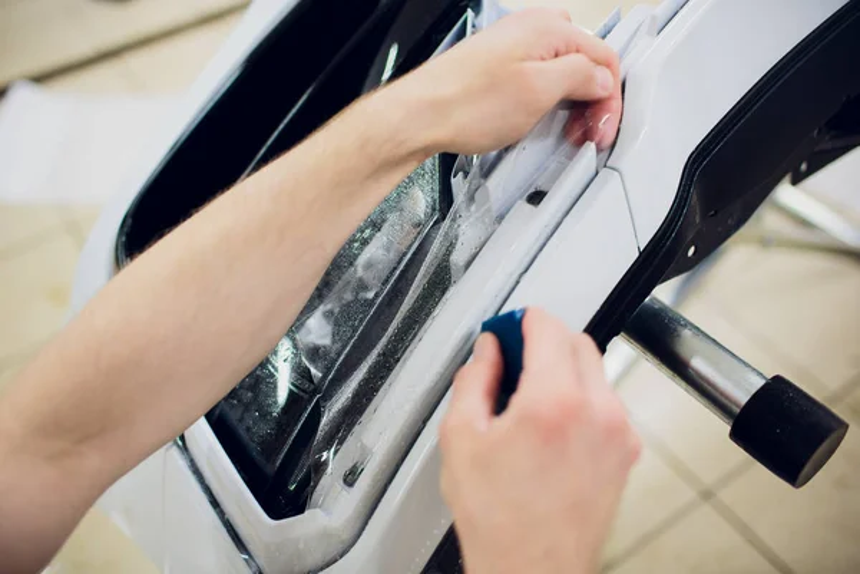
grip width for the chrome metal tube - 42 mm
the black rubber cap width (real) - 71 mm
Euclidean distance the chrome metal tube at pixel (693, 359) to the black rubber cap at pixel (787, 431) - 97 mm
